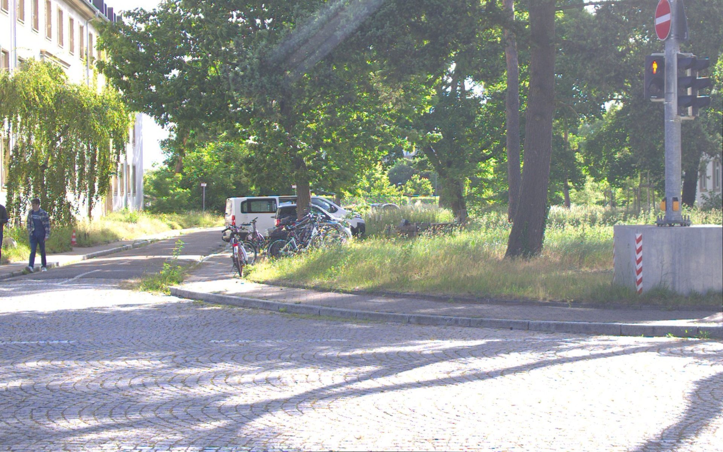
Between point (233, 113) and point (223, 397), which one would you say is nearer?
point (223, 397)

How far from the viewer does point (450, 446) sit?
26.5 ft

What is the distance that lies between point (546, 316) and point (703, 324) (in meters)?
2.14

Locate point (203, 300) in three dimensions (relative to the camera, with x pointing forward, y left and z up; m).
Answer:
(20.83, 2.51, -1.26)

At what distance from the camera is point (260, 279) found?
2440 cm

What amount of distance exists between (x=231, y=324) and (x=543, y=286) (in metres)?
4.90

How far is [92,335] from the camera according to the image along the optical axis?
15.0 meters

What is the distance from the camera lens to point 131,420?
353 inches

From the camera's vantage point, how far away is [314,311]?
18.8 metres

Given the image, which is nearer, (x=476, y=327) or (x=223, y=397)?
(x=223, y=397)

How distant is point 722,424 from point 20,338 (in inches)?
341

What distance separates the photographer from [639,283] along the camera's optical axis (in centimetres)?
1778

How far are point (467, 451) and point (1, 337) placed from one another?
8.25 m

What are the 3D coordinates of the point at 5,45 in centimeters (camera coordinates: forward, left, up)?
(4942, 1356, 670)

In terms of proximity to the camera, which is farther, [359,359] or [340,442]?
[359,359]

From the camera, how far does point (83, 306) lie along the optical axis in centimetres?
1935

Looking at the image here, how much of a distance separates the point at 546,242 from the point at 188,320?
10.7 metres

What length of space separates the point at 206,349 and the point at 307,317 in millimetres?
4381

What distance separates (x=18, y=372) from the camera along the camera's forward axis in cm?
1142

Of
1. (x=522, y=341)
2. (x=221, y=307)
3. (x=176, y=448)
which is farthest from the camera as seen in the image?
(x=221, y=307)

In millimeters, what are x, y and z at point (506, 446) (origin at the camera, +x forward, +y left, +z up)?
(7978, -909, -1381)

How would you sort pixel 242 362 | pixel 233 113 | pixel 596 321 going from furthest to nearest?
pixel 233 113 > pixel 596 321 > pixel 242 362

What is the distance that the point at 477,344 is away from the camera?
44.5 ft
